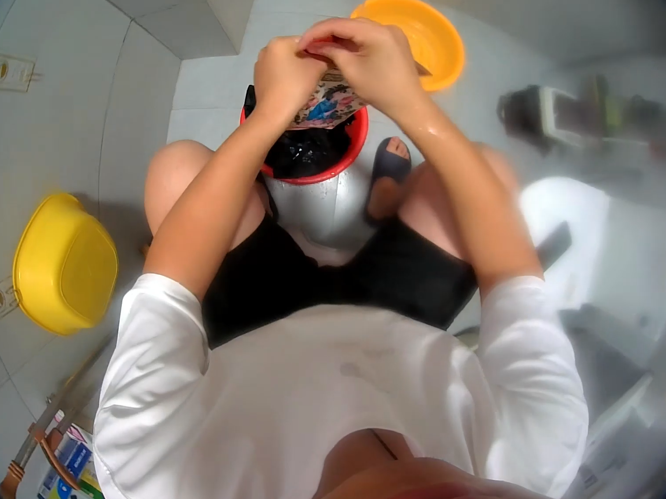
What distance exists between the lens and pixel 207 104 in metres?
0.685

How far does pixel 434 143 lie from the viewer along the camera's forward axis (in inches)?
10.16

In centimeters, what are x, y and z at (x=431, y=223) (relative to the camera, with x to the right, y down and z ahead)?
(15.0, -3.9, 39.6)

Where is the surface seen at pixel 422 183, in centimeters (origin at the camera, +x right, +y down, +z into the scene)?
(14.1, -10.4, 40.6)

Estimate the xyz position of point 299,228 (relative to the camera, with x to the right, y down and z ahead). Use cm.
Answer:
(-10.4, -6.6, 83.6)

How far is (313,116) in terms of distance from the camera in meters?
0.425

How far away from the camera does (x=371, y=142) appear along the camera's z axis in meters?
0.890

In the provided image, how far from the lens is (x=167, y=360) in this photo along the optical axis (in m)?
0.208

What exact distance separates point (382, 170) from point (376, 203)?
10.2 cm

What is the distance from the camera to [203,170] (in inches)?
10.72

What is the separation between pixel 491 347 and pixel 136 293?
16.07 inches

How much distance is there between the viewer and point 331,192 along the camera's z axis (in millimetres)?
880

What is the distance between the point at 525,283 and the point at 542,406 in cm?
15.6

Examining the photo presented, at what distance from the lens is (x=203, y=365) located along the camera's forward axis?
0.776ft

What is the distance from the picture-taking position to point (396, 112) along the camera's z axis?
251mm
